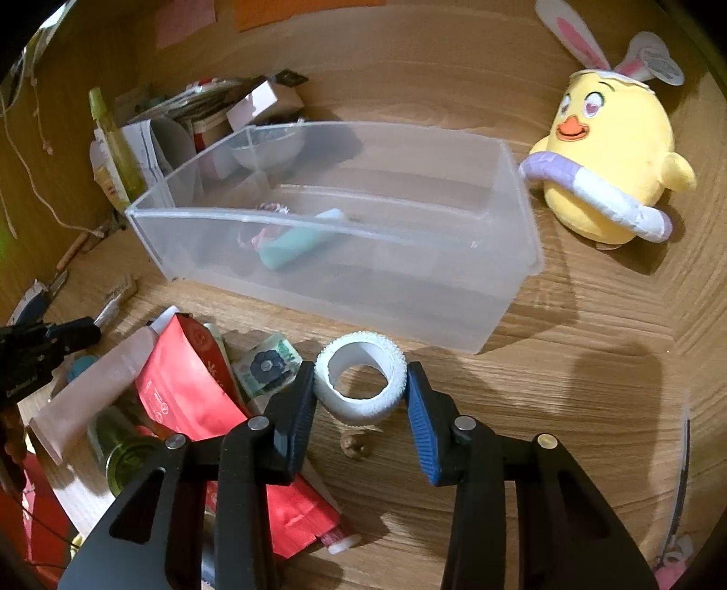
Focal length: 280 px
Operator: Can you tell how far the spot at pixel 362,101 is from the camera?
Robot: 11.3 in.
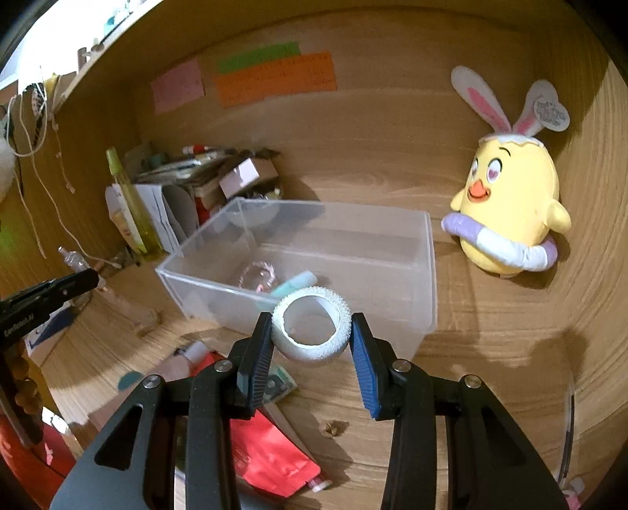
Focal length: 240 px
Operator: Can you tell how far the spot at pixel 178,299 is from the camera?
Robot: 9.6 in.
